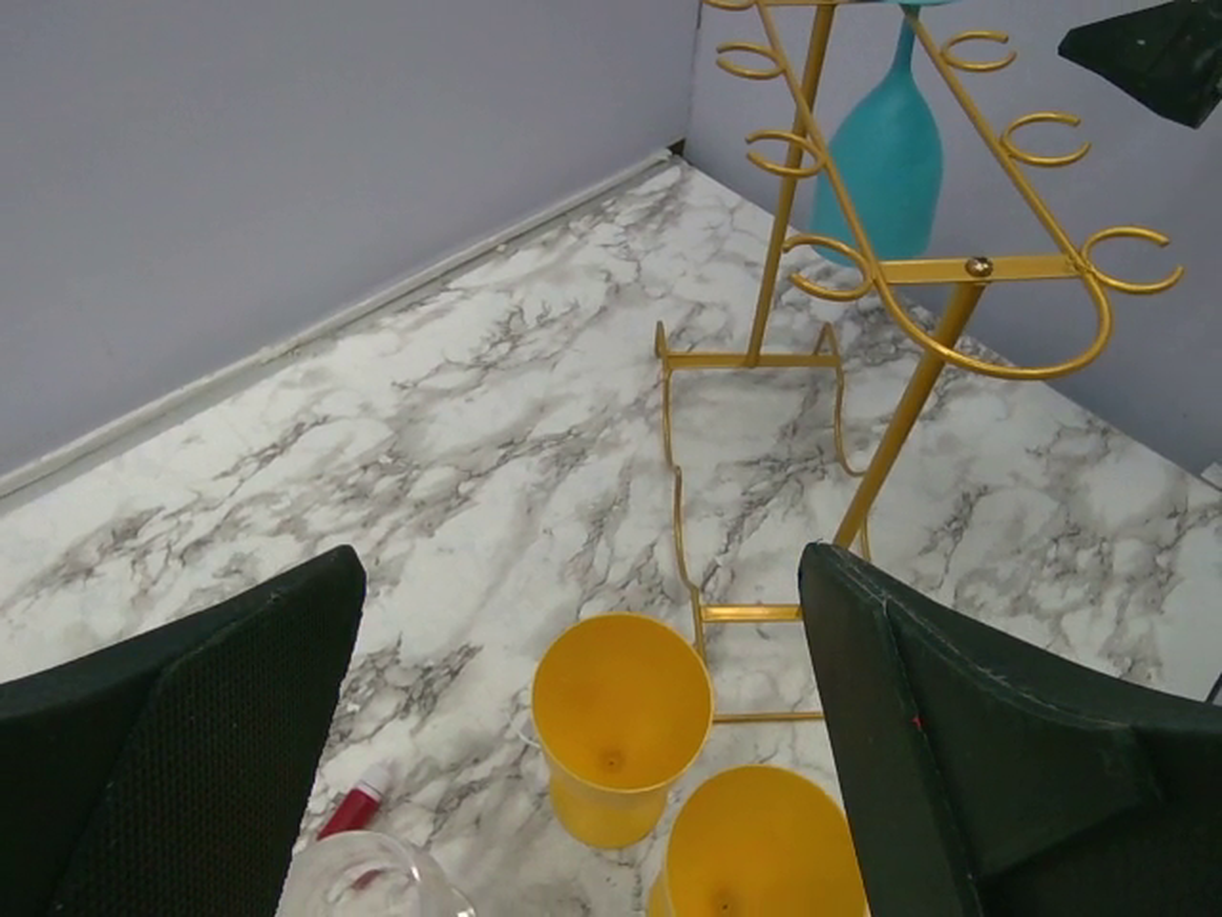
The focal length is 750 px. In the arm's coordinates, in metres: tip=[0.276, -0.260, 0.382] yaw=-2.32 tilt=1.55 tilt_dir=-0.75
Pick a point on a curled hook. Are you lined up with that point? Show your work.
Curled hook: pixel (1142, 234)
Where the gripper would land if lowered straight down: (569, 890)
Gap right in the picture ≈ 0.209 m
Gap up in the picture ≈ 0.164 m
Picture right, in the arm's axes = (cos(yaw), sin(yaw)) = (cos(-2.32), sin(-2.32)) = (-0.681, -0.732)
Picture up, in the arm's axes = (-sin(yaw), cos(yaw)) = (0.732, -0.681)
Move = gap right × picture right + gap up × picture up = 0.209 × (-0.681, -0.732) + 0.164 × (0.732, -0.681) = (-0.022, -0.265) m
Target = tip + move = (0.276, -0.260) + (-0.022, -0.265) = (0.254, -0.525) m
Length of the move = √((-0.022)² + (-0.265)²) = 0.266 m
Lined up (within 0.02 m)? 0.266 ≥ 0.02, so no
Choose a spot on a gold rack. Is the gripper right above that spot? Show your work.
Gold rack: pixel (1066, 262)
Where the gripper would land if lowered straight down: (569, 890)
Gap right in the picture ≈ 0.176 m
Gap up in the picture ≈ 0.151 m
Picture right, in the arm's axes = (cos(yaw), sin(yaw)) = (cos(-2.32), sin(-2.32)) = (-0.681, -0.732)
Picture up, in the arm's axes = (-sin(yaw), cos(yaw)) = (0.732, -0.681)
Move = gap right × picture right + gap up × picture up = 0.176 × (-0.681, -0.732) + 0.151 × (0.732, -0.681) = (-0.009, -0.232) m
Target = tip + move = (0.276, -0.260) + (-0.009, -0.232) = (0.267, -0.492) m
Length of the move = √((-0.009)² + (-0.232)²) = 0.232 m
Lined up (within 0.02 m)? 0.232 ≥ 0.02, so no
